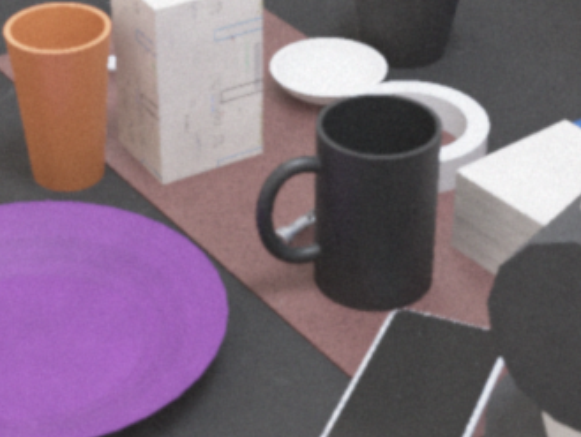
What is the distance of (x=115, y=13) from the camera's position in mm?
1027

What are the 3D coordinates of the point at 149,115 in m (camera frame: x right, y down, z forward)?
(-0.089, -0.064, 1.029)

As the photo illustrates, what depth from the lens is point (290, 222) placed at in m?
1.01

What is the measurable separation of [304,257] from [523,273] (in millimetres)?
229

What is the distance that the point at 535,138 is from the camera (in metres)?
0.99

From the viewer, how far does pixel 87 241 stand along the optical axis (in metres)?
0.97

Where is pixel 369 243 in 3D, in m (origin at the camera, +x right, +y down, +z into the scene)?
(0.044, 0.014, 0.910)

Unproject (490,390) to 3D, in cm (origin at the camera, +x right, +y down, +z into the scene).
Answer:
(10.6, 9.1, 87.3)

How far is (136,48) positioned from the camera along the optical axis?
101.4 centimetres

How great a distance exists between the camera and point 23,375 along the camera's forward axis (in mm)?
887

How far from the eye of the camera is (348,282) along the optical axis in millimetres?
930

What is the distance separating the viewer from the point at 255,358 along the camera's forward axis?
90.7 centimetres

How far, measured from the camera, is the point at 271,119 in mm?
1112
